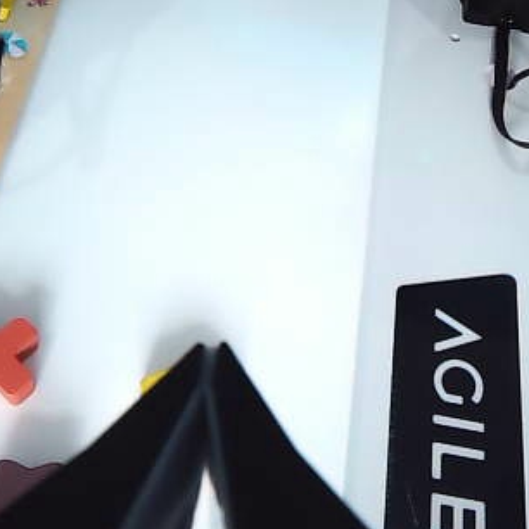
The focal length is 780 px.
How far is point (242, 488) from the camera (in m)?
0.08
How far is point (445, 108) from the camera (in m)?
0.61
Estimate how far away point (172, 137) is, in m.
0.48
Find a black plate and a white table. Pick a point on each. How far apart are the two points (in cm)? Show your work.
Black plate: pixel (455, 408), depth ≈ 48.5 cm
White table: pixel (206, 92), depth ≈ 50.1 cm
Difference in the image plane ≈ 25.2 cm
Depth difference = 50.1 - 48.5 = 1.6 cm
Distance = √(difference in the image plane² + depth difference²) = √(25.2² + 1.6²) = 25.3 cm
